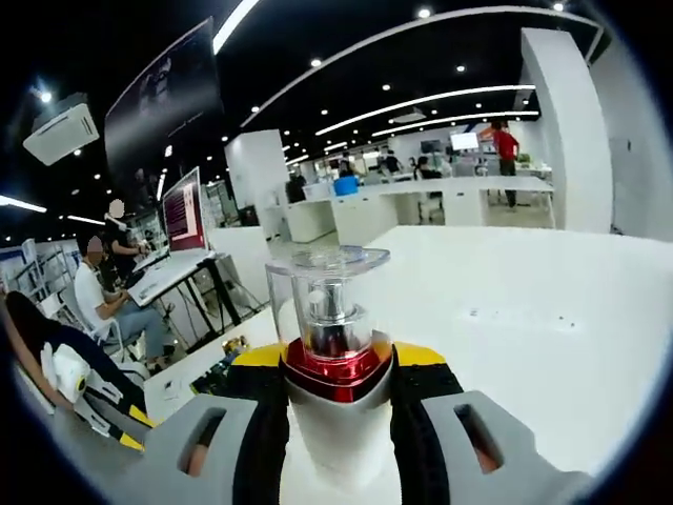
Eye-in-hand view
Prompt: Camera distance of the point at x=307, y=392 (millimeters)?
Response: 76 millimeters from the camera.

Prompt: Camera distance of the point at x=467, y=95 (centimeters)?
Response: Roughly 354.5 centimeters from the viewpoint.

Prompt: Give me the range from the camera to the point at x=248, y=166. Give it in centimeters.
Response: It's roughly 411.7 centimeters from the lens.

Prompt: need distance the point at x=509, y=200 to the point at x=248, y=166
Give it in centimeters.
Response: Approximately 525.4 centimeters.

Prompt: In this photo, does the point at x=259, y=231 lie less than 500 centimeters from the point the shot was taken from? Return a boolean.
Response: true

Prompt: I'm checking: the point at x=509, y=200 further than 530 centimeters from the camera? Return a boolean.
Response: false

